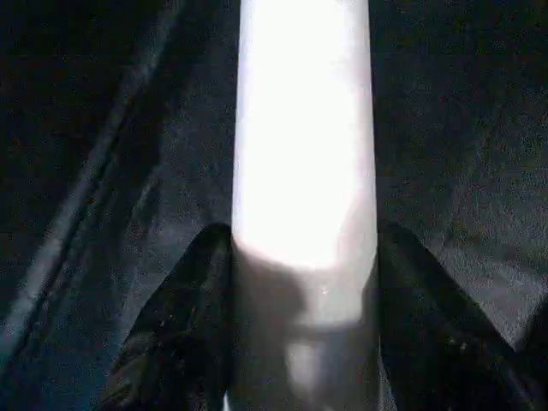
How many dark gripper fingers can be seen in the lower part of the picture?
There are two dark gripper fingers.

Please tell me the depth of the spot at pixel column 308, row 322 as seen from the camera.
about 7.8 centimetres

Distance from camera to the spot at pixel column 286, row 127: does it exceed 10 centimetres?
no

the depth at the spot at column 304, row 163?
about 8.3 centimetres

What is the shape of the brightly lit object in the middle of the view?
Long and roughly cylindrical

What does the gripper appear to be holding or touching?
A white, tube-like object

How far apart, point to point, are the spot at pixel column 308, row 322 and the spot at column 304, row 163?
about 3.7 centimetres

